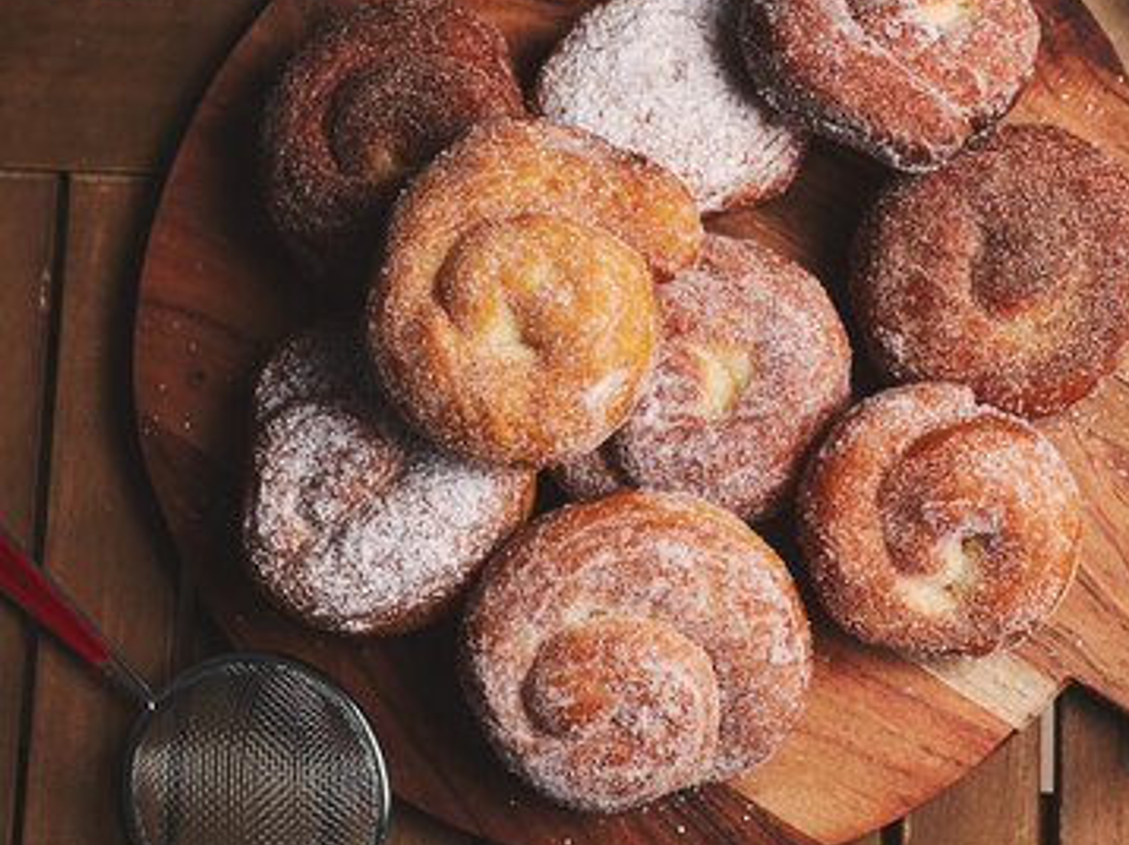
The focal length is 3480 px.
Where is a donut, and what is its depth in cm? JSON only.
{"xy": [635, 651], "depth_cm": 90.6}
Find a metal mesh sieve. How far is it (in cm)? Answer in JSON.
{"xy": [257, 796], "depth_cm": 98.1}
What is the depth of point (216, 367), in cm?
97.4
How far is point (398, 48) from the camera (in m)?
0.94
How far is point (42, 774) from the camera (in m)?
0.98
